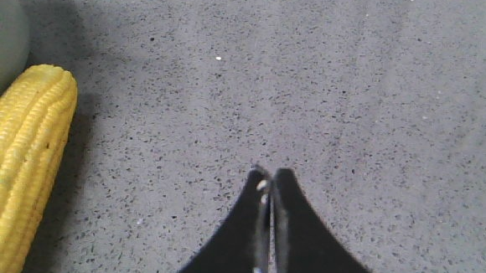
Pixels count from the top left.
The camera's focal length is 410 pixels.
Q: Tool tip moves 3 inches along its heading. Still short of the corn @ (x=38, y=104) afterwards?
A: yes
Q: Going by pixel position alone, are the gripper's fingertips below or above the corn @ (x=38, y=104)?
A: below
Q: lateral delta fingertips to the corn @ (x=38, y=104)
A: left 14.1 centimeters
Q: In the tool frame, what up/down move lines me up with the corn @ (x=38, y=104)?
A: down 2.7 centimeters
